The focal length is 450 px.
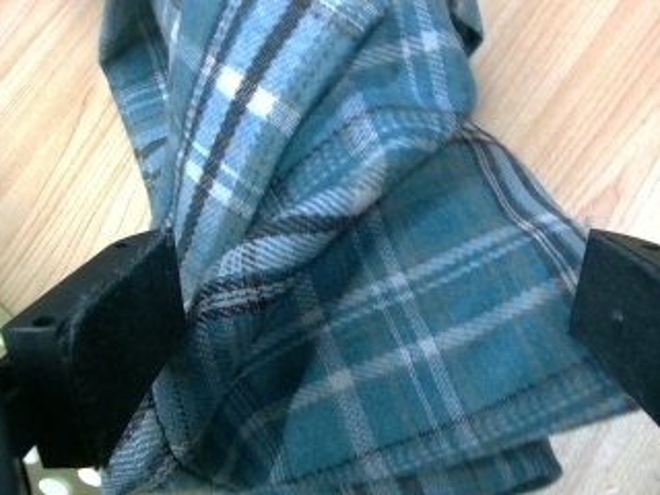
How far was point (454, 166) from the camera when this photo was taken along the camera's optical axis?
107mm

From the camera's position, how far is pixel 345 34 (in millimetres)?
92

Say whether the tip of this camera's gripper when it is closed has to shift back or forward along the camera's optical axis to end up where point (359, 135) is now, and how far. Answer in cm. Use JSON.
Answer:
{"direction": "back", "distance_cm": 1.9}

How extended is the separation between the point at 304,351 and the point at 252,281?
2.2cm

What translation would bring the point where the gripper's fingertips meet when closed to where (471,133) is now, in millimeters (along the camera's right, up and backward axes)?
(25, 38, -3)

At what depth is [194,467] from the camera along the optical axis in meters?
0.105

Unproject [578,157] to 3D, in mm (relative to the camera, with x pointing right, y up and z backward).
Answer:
(96, 35, -170)

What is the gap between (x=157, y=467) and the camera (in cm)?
9.8

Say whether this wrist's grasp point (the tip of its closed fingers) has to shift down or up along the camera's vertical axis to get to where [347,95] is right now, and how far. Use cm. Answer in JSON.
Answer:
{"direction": "up", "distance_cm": 4.0}

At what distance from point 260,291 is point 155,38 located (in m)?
0.159

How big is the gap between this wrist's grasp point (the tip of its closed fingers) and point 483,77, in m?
0.119

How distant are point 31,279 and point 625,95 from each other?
10.65 inches

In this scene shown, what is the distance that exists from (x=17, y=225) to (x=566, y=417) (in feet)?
0.804

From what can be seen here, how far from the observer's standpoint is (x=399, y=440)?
9.9 cm

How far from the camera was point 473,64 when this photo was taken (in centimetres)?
18.8

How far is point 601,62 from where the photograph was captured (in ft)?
0.583

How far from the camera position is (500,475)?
0.101 meters

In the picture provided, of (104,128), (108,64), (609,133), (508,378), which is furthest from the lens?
(104,128)

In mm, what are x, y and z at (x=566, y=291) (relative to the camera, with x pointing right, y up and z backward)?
(53, -10, -99)

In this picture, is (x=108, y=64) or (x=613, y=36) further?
(x=108, y=64)

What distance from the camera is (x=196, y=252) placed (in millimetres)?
96

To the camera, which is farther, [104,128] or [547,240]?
[104,128]

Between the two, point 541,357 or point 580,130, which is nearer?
point 541,357

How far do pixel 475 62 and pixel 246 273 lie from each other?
146mm

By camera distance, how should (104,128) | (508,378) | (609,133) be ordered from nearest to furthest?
(508,378)
(609,133)
(104,128)

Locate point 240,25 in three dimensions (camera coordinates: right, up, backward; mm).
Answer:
(-19, 48, -97)

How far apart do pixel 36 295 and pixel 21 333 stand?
17.7 cm
